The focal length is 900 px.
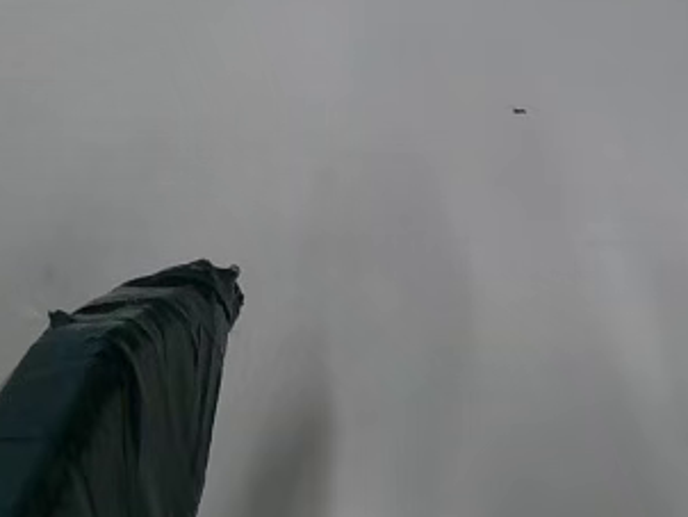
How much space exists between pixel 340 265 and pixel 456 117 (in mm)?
63

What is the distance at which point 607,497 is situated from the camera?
14.3 cm

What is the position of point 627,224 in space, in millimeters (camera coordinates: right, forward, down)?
(64, 197, -8)

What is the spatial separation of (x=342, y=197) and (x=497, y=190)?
36 millimetres

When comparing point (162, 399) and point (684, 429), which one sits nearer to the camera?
point (162, 399)

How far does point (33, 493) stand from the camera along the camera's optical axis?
0.062 m

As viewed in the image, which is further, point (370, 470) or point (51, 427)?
point (370, 470)

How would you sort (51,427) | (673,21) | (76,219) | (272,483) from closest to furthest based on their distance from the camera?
(51,427)
(272,483)
(76,219)
(673,21)

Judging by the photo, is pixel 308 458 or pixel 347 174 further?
pixel 347 174

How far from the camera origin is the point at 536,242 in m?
0.187

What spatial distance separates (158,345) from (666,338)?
12.1 centimetres

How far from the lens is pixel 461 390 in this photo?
0.509ft

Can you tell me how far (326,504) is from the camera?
0.444 ft

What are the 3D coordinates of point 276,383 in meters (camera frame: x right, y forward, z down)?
(-0.011, 0.150, 0.020)

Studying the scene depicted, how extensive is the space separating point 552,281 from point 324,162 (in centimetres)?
5.5

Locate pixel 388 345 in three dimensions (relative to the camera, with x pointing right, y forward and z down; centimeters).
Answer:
(0.8, 16.0, 1.5)

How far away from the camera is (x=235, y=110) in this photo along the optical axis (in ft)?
0.672

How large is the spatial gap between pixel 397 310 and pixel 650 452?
0.168ft

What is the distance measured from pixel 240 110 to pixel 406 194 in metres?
0.044

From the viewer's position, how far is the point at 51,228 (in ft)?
0.554

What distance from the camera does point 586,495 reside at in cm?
14.3

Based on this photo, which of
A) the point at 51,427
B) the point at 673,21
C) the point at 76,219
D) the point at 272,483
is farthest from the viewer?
the point at 673,21

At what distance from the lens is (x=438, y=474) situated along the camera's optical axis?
142 mm
